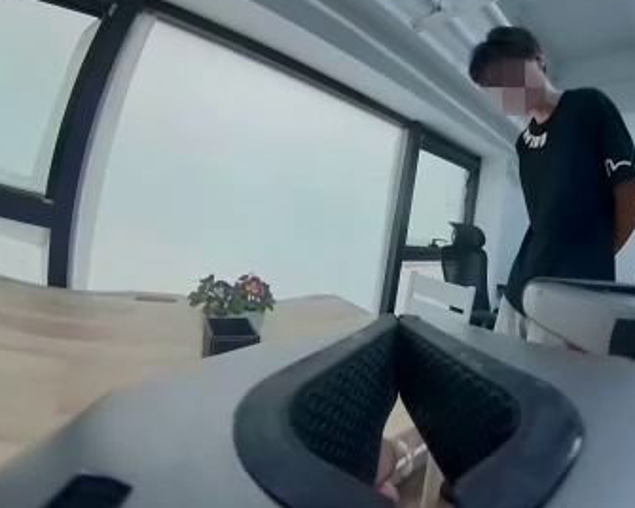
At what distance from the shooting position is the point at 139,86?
0.982 m

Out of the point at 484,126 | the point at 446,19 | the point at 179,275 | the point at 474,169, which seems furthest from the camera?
the point at 474,169

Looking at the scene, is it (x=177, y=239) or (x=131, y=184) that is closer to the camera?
(x=131, y=184)

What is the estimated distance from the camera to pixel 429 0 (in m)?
0.782

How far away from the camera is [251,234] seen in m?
1.370

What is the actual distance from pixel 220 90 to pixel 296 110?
0.385 meters

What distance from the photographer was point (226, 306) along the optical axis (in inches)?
27.06

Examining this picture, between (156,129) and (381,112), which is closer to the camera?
(156,129)

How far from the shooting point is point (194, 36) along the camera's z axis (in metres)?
1.012

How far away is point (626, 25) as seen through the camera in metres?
1.029

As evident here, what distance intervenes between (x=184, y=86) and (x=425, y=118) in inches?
53.01

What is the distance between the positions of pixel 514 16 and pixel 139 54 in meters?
2.827

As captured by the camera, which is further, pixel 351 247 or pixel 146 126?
pixel 351 247

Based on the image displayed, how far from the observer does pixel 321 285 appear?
162.8cm

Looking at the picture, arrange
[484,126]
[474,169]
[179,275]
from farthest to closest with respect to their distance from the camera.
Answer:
[474,169] > [484,126] > [179,275]

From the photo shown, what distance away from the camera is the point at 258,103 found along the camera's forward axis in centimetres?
123.3

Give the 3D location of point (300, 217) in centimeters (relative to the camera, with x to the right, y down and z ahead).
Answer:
(-9.0, -18.6, 147.9)

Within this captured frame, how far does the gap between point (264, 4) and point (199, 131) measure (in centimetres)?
58.3

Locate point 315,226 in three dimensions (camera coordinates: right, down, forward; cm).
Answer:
(-1.2, -14.3, 153.5)

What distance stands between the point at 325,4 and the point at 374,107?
687 millimetres

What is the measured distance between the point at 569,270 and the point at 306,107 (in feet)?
4.406

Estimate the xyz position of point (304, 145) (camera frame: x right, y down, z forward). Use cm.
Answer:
(-8.3, -54.5, 139.5)

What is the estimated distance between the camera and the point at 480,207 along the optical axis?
213.3 centimetres
